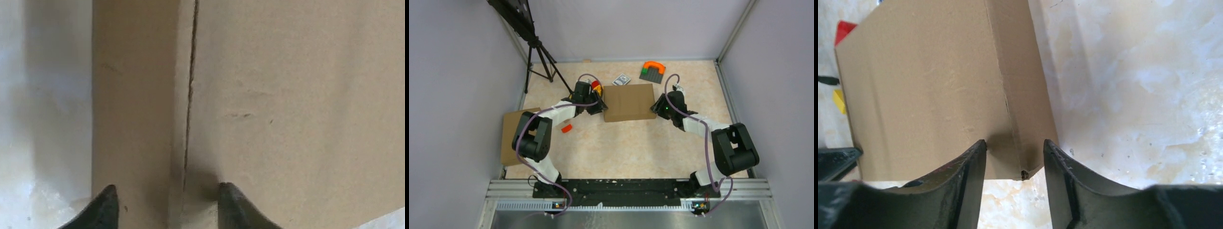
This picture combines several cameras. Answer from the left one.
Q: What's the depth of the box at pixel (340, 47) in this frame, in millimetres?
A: 173 mm.
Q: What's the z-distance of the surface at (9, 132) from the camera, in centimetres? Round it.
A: 16 cm.
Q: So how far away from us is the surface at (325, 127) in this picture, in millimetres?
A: 180 mm.
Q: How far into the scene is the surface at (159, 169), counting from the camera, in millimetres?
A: 139 mm.
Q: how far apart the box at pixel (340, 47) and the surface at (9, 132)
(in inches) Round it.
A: 5 in.
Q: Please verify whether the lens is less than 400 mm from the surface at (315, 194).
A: Yes.
